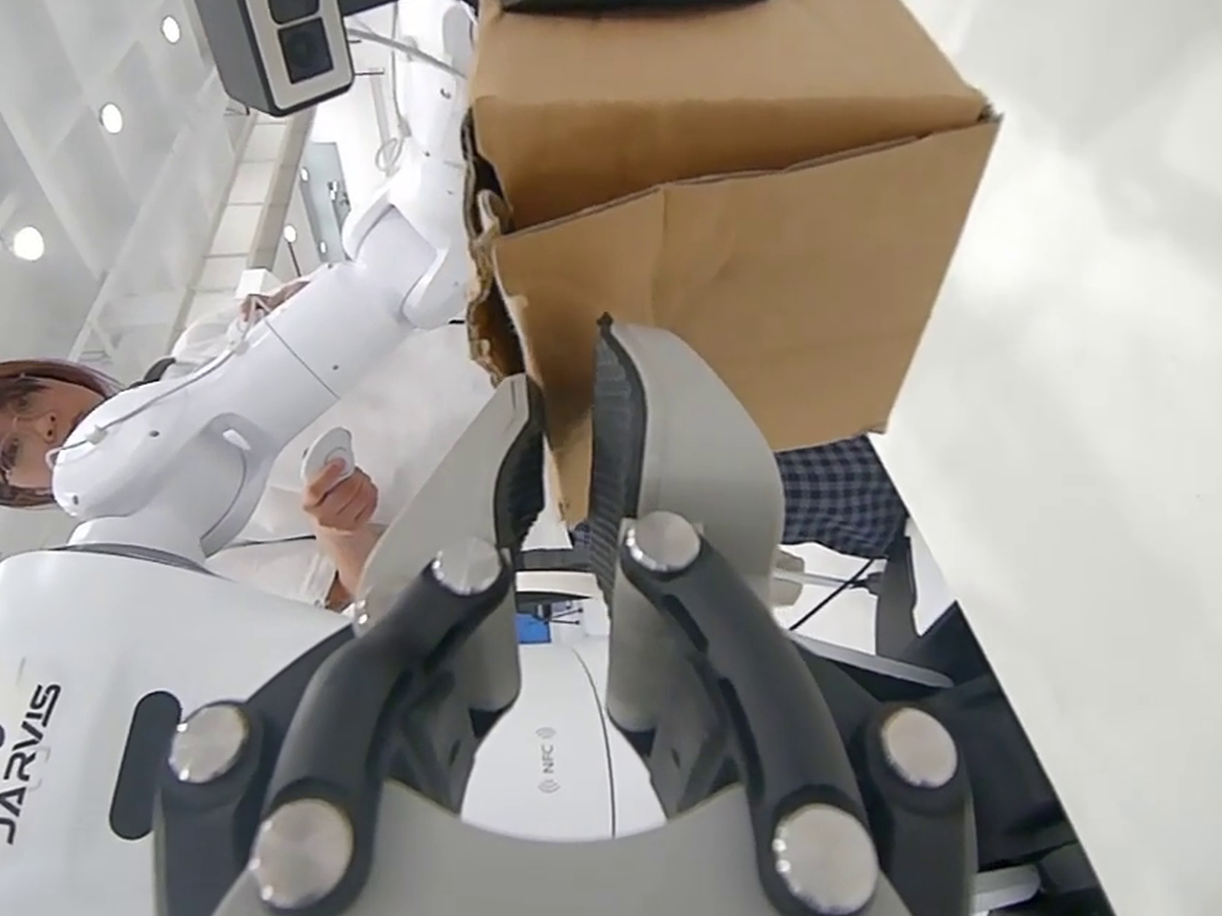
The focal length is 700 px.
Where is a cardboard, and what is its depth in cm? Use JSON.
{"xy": [758, 182], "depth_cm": 11.6}
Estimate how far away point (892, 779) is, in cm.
6.6
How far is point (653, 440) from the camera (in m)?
0.095
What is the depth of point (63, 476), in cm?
49.2
